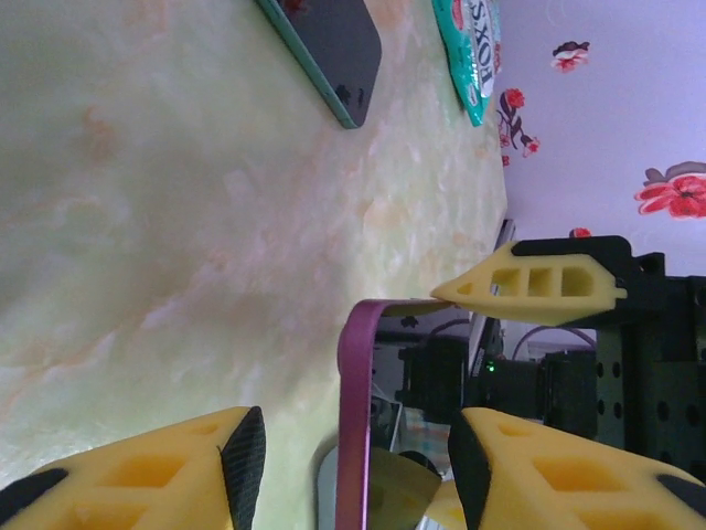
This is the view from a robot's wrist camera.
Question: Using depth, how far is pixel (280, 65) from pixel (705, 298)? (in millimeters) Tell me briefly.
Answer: A straight line from pixel (280, 65) to pixel (705, 298) would be 190 mm long.

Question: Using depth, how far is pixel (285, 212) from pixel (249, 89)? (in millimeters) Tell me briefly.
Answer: A straight line from pixel (285, 212) to pixel (249, 89) would be 54 mm long.

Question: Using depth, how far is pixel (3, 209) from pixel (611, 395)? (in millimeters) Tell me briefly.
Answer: A straight line from pixel (3, 209) to pixel (611, 395) would be 214 mm long.

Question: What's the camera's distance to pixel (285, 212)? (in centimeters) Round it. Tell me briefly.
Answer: Pixel (285, 212) is at a depth of 20 cm.

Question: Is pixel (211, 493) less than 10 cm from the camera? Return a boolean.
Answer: True

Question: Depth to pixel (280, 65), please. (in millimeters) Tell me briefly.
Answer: The camera sees pixel (280, 65) at a depth of 196 mm.

